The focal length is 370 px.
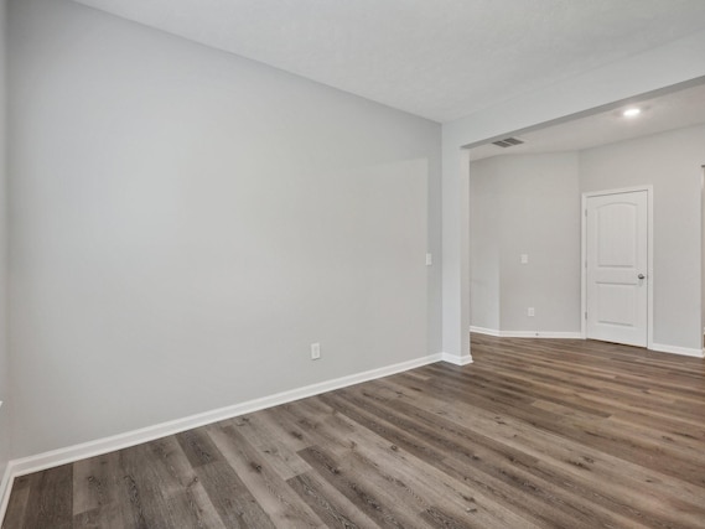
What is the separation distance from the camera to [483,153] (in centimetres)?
536

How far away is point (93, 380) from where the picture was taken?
2269mm

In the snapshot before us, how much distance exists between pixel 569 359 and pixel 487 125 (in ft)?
9.09

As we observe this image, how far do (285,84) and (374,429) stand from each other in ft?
9.01

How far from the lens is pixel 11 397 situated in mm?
2047

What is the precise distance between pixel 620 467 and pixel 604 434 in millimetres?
436

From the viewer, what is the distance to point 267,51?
9.08 ft

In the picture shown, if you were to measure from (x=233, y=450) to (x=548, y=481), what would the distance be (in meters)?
1.80

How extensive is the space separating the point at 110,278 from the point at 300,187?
1519 millimetres

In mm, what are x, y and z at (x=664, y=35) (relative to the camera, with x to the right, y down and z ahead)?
(2121, -1557, 2512)

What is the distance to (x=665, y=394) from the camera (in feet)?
10.3

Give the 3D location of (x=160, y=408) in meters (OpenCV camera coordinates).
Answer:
(-1.28, 0.96, 2.50)

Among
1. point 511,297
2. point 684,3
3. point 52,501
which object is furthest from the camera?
point 511,297

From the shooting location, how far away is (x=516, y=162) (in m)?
5.46

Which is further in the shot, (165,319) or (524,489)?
(165,319)

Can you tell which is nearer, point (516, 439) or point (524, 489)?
point (524, 489)

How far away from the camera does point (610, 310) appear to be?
5.02 meters

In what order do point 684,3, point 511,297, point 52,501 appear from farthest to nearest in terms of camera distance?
1. point 511,297
2. point 684,3
3. point 52,501

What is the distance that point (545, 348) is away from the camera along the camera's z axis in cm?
474

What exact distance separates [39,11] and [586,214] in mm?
5982

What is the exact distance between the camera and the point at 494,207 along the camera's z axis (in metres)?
5.60

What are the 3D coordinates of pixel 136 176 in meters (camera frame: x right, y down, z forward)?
(-1.38, -0.56, 2.40)

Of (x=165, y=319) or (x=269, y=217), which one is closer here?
(x=165, y=319)
